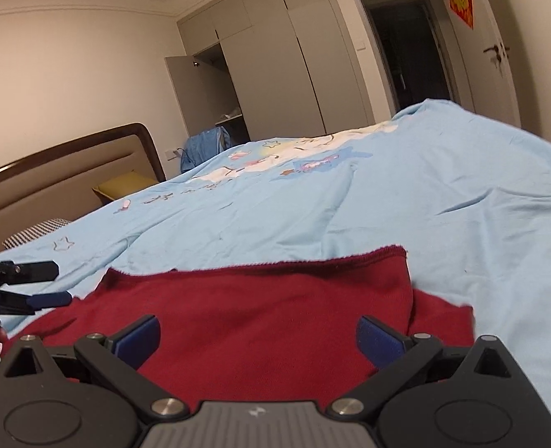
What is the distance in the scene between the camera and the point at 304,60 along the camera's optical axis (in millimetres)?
2639

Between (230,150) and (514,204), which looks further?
(230,150)

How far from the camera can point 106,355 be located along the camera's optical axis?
71mm

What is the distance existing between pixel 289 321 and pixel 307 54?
2.943 meters

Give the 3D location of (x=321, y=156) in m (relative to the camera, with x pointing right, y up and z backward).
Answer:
(0.151, 0.218, -0.978)

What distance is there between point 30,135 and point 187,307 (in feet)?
7.441

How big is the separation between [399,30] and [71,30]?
389.3cm

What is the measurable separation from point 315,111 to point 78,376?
300.6cm

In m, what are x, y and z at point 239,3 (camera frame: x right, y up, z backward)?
(-0.341, 2.330, -2.612)

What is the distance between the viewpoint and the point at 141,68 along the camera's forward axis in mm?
2550

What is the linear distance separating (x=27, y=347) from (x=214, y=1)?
3675mm

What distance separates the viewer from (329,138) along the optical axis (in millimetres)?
1444

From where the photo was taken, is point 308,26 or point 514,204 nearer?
point 514,204

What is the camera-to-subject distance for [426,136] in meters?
0.686

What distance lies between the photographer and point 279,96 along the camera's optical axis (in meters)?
2.882

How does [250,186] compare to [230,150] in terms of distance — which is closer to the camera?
[250,186]

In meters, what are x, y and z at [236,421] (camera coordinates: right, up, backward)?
(-0.007, -0.039, -0.051)

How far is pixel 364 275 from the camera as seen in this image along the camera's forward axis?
0.775ft

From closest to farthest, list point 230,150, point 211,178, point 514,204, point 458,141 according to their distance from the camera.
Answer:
1. point 514,204
2. point 458,141
3. point 211,178
4. point 230,150

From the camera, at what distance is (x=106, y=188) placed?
6.013 ft

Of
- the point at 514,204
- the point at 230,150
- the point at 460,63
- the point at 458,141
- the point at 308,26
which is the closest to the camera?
the point at 514,204

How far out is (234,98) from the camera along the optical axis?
370.2 centimetres

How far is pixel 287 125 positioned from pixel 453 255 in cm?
292.0
